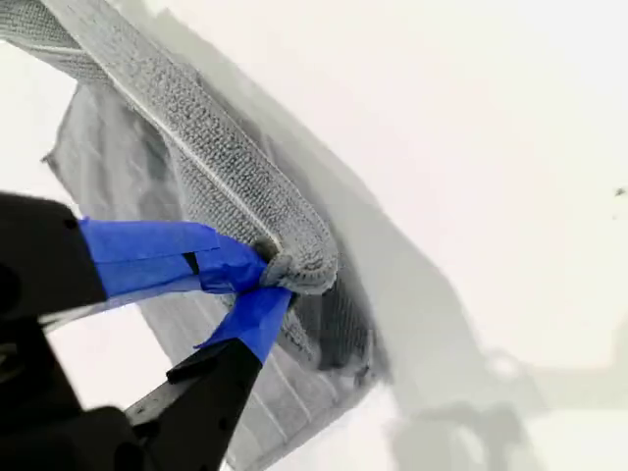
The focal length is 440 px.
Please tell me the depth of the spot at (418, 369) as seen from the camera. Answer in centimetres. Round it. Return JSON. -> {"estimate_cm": 21}
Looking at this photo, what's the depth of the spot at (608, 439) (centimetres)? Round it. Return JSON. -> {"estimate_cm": 16}
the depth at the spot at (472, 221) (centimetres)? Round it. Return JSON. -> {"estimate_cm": 19}
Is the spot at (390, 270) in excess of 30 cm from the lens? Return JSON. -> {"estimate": false}
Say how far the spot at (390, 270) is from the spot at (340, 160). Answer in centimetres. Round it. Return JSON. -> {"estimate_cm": 6}
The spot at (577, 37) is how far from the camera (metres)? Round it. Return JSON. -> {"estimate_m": 0.16}
